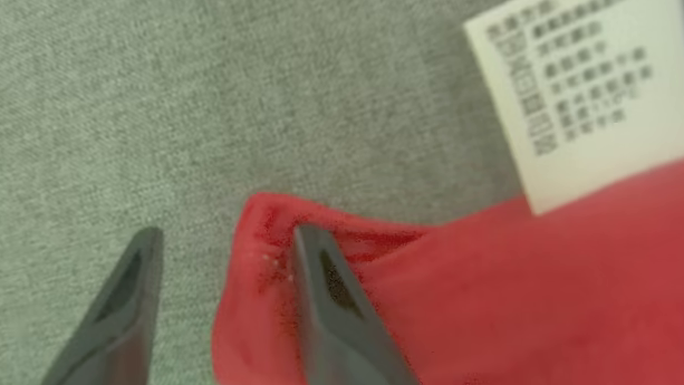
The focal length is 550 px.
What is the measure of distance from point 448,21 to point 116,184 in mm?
73

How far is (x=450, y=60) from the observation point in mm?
108

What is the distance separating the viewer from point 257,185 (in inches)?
4.23

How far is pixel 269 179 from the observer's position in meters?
0.107

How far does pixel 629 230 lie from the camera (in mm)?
112

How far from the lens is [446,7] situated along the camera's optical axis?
10.8 cm

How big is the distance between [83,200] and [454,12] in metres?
0.083

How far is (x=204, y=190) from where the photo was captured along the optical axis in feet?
0.354

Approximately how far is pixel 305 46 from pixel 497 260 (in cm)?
5.6

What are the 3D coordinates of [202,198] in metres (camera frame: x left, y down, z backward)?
(0.028, 0.001, -0.108)

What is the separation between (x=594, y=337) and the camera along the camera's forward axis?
0.112 m

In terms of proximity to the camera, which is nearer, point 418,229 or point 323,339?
point 323,339

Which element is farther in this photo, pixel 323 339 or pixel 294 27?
pixel 294 27

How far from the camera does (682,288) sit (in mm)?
112

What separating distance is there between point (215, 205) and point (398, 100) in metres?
0.041

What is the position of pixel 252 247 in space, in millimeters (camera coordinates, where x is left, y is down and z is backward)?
(18, 11, -108)

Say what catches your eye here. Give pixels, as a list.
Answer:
- white care label (589,75)
